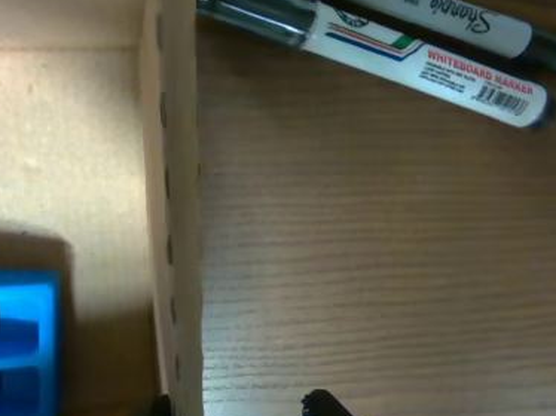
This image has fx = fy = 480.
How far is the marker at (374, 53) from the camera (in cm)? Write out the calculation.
Physical size ≈ 1.4 cm
Endpoints: (368, 71), (384, 28)
Apparent size = √((384 − 368)² + (71 − 28)²) = 46 px
Depth = focal length × physical size / apparent size = 480 × 1.4 / 46 = 14.6 cm
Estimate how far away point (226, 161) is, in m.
0.172
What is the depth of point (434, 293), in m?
0.204
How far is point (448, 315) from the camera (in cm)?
20.8
